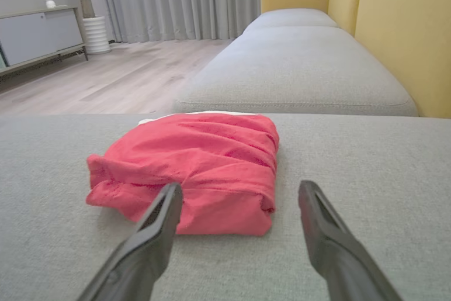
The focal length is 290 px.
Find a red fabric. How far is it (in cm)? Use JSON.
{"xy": [205, 151], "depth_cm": 23.9}
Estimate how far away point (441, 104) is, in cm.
56.3
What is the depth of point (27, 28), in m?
2.175
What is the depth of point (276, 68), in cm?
72.0
